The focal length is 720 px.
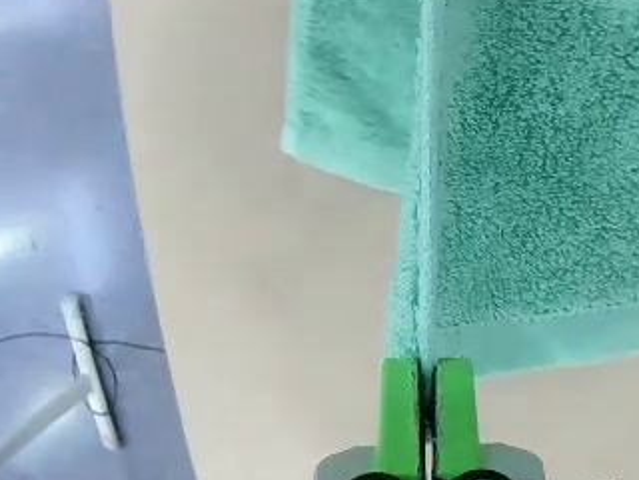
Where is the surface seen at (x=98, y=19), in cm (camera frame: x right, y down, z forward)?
(-50.1, -48.0, 151.7)

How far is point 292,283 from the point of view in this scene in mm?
328

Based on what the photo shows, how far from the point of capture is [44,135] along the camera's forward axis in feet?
5.760

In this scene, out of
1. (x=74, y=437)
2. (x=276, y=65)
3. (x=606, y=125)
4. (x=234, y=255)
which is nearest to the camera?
(x=606, y=125)

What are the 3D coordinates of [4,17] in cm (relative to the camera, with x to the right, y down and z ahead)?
(-81.7, -55.0, 167.6)

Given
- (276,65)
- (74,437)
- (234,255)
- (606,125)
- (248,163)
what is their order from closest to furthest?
(606,125)
(276,65)
(248,163)
(234,255)
(74,437)

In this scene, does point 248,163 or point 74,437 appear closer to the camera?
point 248,163

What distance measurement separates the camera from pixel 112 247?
1.777 meters

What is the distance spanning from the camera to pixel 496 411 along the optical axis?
0.302 metres

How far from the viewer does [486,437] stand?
12.17 inches

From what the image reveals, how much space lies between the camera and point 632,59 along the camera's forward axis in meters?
0.195

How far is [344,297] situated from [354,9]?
0.125 meters

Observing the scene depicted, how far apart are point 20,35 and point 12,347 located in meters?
1.057

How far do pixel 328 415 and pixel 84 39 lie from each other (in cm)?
143.1

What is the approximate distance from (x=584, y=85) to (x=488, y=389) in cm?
14.9

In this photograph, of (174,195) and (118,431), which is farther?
(118,431)

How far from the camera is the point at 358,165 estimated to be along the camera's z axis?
0.283 meters

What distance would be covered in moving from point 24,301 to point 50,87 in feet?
2.383

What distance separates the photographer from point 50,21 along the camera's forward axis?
5.229ft

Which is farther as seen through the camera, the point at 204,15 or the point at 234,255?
the point at 234,255

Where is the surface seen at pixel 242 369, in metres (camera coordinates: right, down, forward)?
(-0.040, 0.066, 0.368)

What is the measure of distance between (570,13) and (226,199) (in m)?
0.183

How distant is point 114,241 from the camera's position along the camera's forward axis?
1763mm
